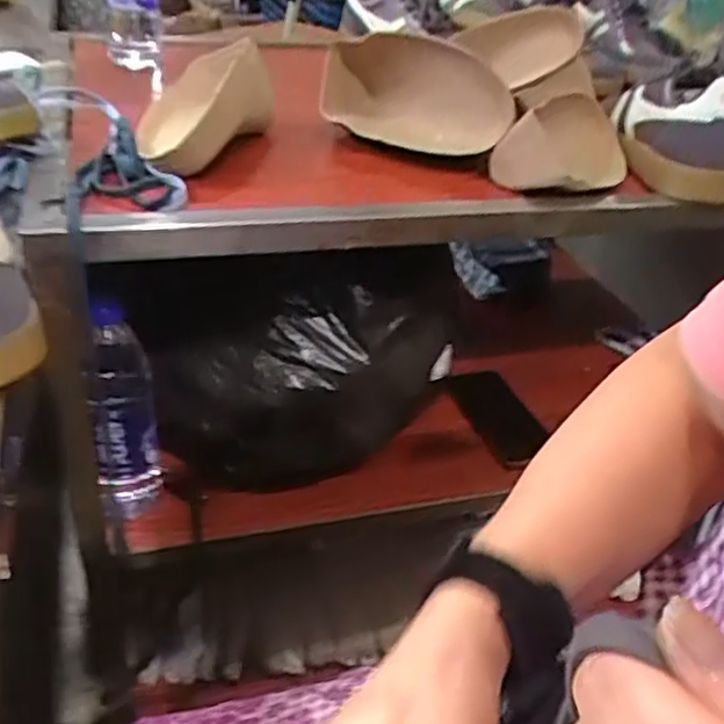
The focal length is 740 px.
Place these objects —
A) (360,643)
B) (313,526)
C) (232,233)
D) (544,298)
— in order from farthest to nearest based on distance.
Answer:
(544,298), (360,643), (313,526), (232,233)

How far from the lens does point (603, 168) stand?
2.408 feet

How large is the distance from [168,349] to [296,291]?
0.142 metres

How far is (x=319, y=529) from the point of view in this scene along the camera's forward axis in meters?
0.746

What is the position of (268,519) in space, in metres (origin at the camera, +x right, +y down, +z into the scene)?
(-0.093, 0.157, 0.738)

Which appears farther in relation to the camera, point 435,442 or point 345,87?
point 435,442

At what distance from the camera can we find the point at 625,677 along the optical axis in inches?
5.36

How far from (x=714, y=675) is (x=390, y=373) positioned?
1.960 feet

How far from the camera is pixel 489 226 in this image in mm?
600

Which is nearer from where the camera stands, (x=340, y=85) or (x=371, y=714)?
(x=371, y=714)

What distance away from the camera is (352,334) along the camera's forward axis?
0.698m

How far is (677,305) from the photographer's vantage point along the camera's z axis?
3.947 ft

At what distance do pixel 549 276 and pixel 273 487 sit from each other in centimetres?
60.1

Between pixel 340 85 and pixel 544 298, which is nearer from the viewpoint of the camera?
pixel 340 85

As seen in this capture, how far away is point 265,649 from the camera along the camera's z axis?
95.5cm

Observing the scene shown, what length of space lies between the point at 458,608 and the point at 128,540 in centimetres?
49.4

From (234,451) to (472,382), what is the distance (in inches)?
14.80

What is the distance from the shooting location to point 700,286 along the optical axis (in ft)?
3.932

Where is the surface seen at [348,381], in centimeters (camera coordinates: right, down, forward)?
(-1.3, 1.9, 71.4)

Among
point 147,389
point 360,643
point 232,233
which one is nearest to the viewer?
point 232,233

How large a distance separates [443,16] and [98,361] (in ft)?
1.836

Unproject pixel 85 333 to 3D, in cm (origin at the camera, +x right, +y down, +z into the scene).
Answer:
(-22.3, -2.3, 59.4)

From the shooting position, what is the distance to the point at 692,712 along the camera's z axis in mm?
125
